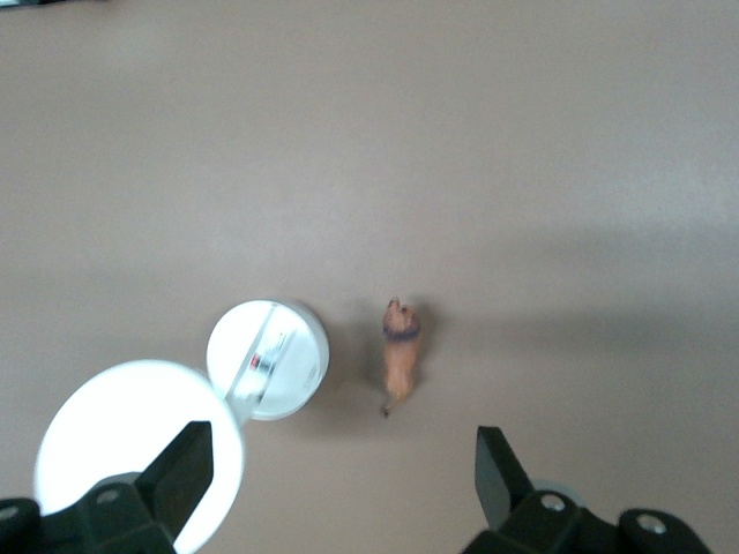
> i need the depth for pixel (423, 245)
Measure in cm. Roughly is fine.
44 cm
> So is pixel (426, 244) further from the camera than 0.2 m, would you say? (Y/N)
Y
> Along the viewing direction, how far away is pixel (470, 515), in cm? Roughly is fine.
46 cm
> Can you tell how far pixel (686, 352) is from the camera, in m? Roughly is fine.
0.42 m
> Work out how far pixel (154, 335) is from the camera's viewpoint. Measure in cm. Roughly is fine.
49 cm
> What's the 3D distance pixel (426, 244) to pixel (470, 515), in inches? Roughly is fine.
11 in
